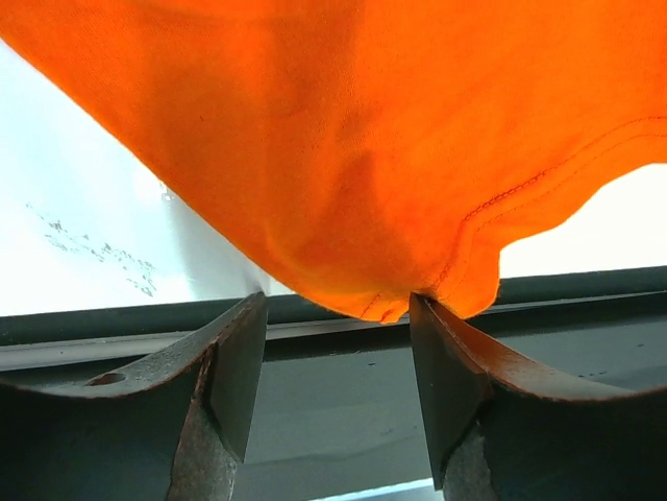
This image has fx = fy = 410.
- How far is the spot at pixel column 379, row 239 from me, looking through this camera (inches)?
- 5 inches, roughly.
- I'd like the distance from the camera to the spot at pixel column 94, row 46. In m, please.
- Roughly 0.09 meters from the viewpoint.
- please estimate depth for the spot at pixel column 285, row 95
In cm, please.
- That's 11 centimeters.
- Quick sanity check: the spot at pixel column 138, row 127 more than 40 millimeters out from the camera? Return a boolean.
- True
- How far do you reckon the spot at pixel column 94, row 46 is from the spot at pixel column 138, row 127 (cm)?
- I'd say 2 centimeters.
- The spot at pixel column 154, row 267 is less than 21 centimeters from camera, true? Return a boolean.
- True
